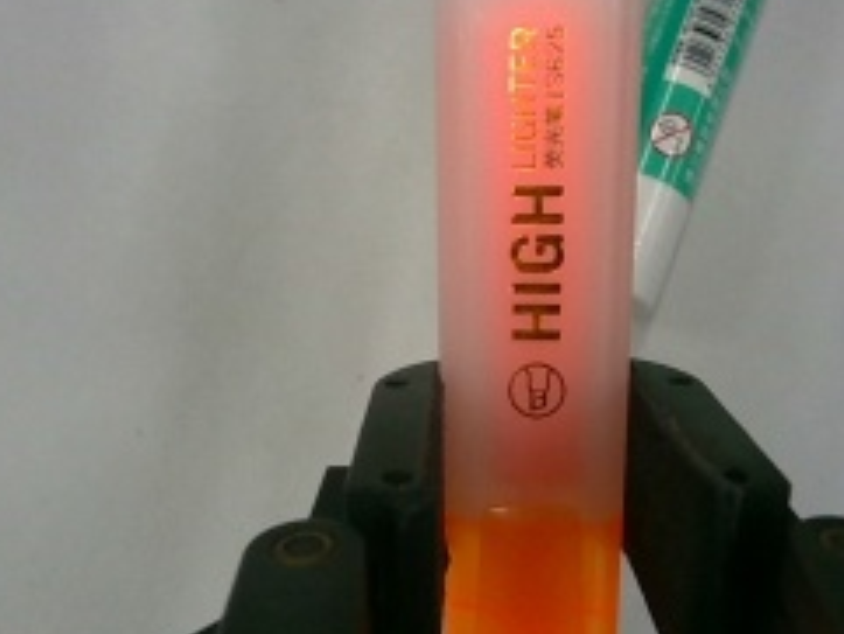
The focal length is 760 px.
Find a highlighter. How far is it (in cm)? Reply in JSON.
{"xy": [537, 8], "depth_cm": 7.3}
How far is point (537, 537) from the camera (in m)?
0.082
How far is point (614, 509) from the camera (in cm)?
8.4
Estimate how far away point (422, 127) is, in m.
0.183
